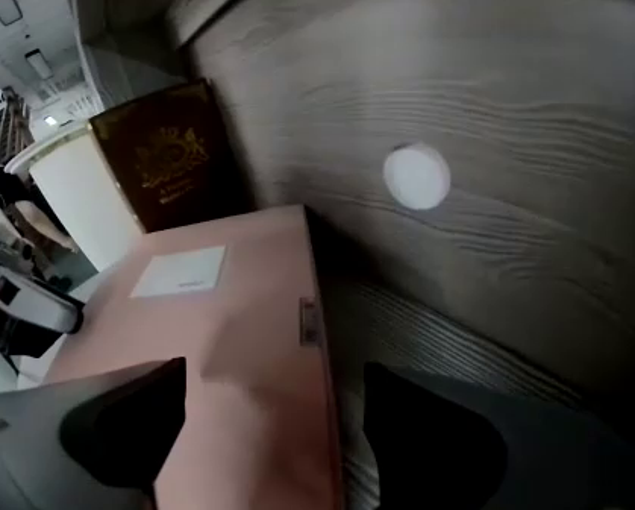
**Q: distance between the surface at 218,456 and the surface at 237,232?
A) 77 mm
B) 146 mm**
B

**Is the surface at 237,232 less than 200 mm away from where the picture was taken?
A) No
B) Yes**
B

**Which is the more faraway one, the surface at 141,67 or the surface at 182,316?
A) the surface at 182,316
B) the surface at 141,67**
B

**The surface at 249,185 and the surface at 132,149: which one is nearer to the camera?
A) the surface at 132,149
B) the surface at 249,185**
A

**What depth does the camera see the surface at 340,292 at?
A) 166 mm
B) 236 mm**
B

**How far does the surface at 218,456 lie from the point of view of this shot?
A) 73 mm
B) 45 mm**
A

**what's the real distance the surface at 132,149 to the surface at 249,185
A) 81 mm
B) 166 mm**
B

